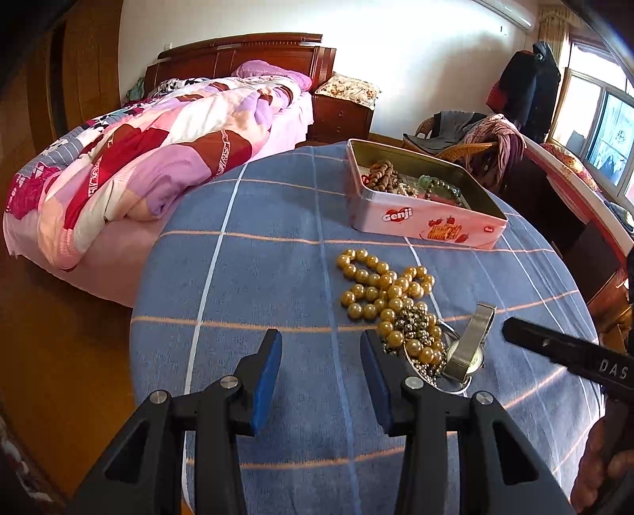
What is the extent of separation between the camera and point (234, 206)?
22.8 centimetres

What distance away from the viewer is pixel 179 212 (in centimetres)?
21.2

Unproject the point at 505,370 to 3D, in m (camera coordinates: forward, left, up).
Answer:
(0.150, -0.158, -0.082)

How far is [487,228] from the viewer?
233 mm

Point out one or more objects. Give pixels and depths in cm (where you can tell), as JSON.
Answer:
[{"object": "open pink Genji tin", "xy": [427, 222], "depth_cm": 23.1}, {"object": "darker bead string", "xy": [415, 322]}, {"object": "pink patchwork quilt", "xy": [151, 157], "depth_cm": 39.9}, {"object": "silver mesh-band watch", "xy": [472, 344]}, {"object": "blue checked tablecloth", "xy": [258, 277], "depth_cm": 18.1}]

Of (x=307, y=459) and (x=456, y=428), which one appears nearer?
(x=456, y=428)

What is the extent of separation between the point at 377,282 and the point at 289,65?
2.264 metres

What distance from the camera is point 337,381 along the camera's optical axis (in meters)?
0.138

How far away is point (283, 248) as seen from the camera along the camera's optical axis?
0.206 m

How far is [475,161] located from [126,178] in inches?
55.27

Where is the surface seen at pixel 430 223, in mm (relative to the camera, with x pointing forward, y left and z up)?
(232, -115, 52)

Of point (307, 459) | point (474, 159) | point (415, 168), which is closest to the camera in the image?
point (307, 459)

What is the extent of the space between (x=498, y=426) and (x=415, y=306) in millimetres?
123

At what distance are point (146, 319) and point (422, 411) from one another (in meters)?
0.172

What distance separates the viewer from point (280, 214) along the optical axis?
9.23 inches

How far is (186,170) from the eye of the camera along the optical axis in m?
0.424

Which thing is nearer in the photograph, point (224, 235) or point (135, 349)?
point (135, 349)

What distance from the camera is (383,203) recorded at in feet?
0.707
